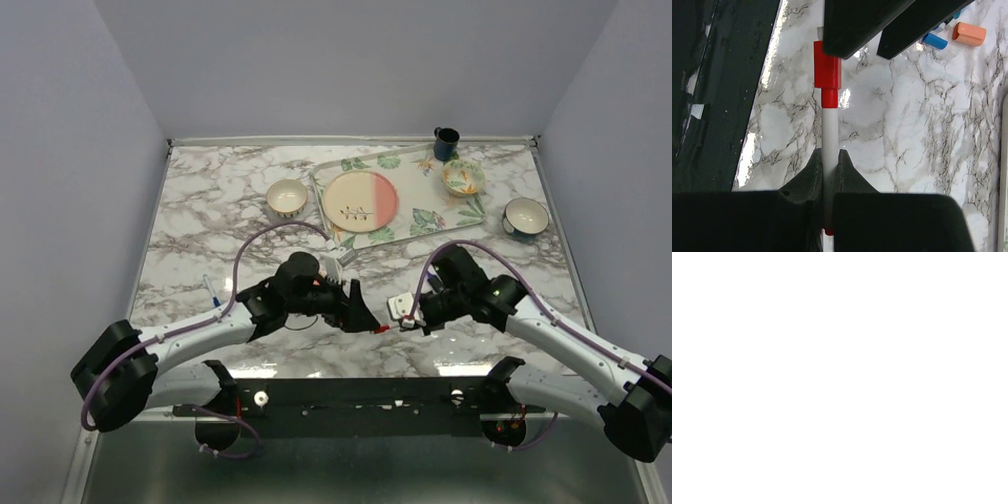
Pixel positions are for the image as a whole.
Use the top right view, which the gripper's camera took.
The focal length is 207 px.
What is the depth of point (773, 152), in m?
0.238
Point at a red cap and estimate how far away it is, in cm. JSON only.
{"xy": [828, 73], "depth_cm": 10.2}
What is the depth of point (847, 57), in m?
0.088
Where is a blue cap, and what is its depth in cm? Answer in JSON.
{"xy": [934, 39], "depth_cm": 26.0}
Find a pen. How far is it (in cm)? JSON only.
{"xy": [830, 132], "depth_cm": 10.7}
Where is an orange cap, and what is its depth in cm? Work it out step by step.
Pixel: (970, 32)
Edges: (953, 30), (985, 38)
Span in pixels = √((985 - 953)² + (38 - 30)²) = 33 px
Real span ≈ 4.2 cm
Depth = focal length × real span / span in pixels = 207 × 4.2 / 33 = 26.3 cm
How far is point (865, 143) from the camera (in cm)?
25.8
